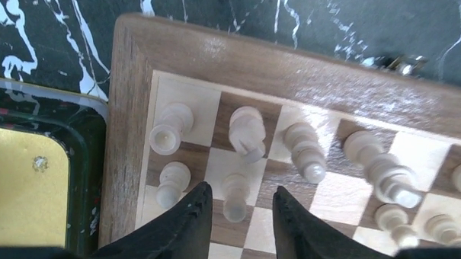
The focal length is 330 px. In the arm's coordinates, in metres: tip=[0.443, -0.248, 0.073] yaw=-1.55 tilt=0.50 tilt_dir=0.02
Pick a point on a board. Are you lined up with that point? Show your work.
Board: pixel (443, 126)
Where the gripper would land: (241, 166)
Gap right in the image: about 0.103 m
Gap up in the image: about 0.022 m
Image right, in the arm's axes = (cos(yaw), sin(yaw)) = (cos(-1.55), sin(-1.55)) = (0.021, -1.000)
Image up, in the arm's axes = (-sin(yaw), cos(yaw)) = (1.000, 0.021)
Move = gap right * image right + gap up * image up = 0.103 * (0.021, -1.000) + 0.022 * (1.000, 0.021) = (0.024, -0.103) m
Target = tip + move = (0.443, -0.248) + (0.024, -0.103) = (0.467, -0.351) m
Length of the move = sqrt(0.024^2 + (-0.103)^2) = 0.106 m
Lined up (within 0.02 m)? 0.106 >= 0.02, so no
